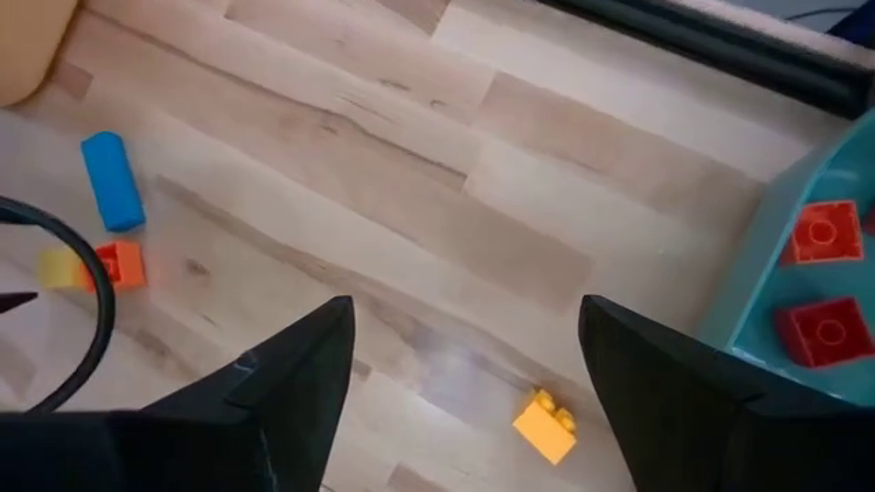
EE-frame delta to the yellow block at [544, 424] (cm; count left and down and forward as positive) = -5.0, 12.7, 10.1
the orange block at [825, 239] distance (gripper tips) (cm) = 24.1
the teal bin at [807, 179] side relative to gripper (left/right) = right
